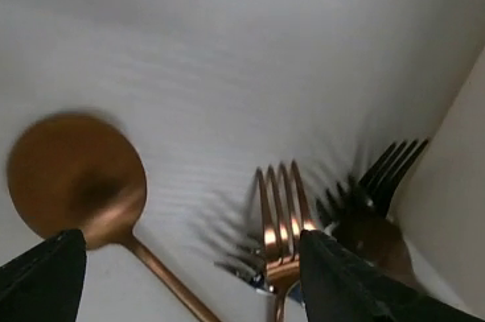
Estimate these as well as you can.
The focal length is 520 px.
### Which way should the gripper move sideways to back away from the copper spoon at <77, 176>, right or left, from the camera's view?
right

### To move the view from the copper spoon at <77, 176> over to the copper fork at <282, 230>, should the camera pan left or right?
right

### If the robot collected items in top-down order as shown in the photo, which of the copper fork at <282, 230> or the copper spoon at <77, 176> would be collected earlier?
the copper spoon

